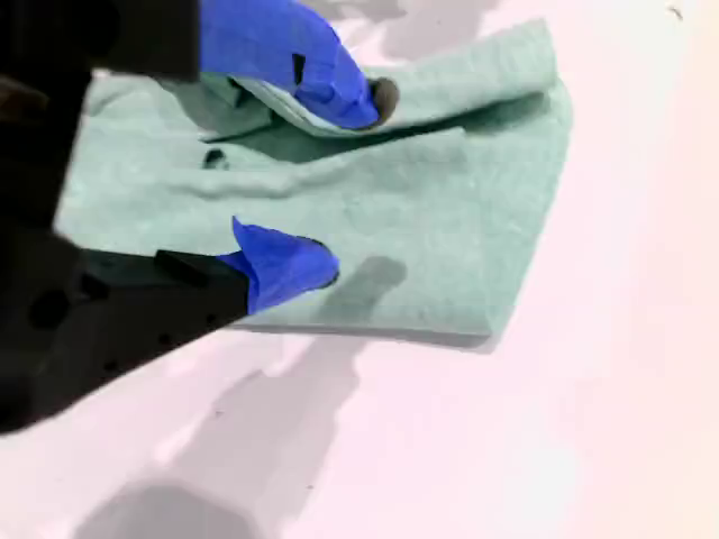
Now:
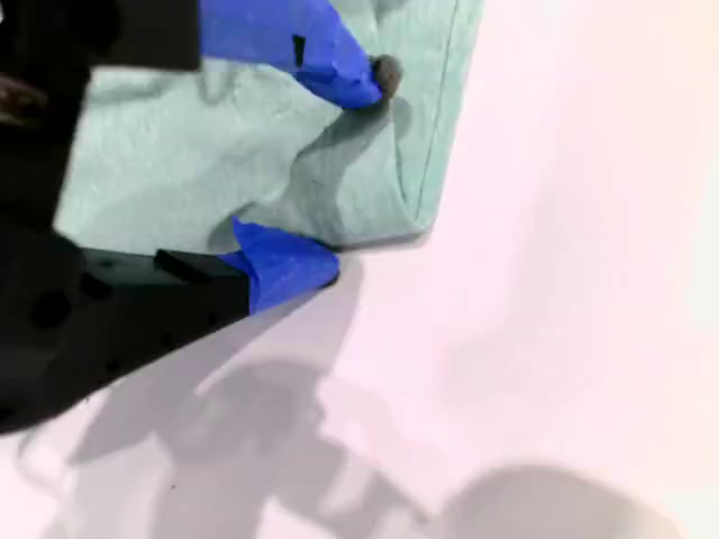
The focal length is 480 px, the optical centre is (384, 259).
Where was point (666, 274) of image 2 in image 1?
[693, 345]
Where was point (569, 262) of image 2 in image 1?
[621, 330]
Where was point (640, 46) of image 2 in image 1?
[655, 197]
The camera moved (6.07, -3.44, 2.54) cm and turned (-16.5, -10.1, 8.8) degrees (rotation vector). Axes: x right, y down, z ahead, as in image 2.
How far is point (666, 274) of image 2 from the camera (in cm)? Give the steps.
In image 1: (693, 345)
Lens distortion: too large to triangulate
Depth ≈ 11.3 cm
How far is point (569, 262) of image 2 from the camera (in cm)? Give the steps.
In image 1: (621, 330)
Lens distortion: small
With the camera's turn undone = (621, 330) rotated by (16.5, 10.1, -8.8) degrees = (739, 142)
Parallax in x = 739 - 569 = 170 px
Pixels from centre = 739 - 384 = 355 px
Depth = (focal length * move right - pixels from centre * move ahead) / parallax = (480 * 6.07 - 355 * 2.54) / 170 = (2913.6 - 901.7) / 170 = 2011.9 / 170 = 11.8 cm
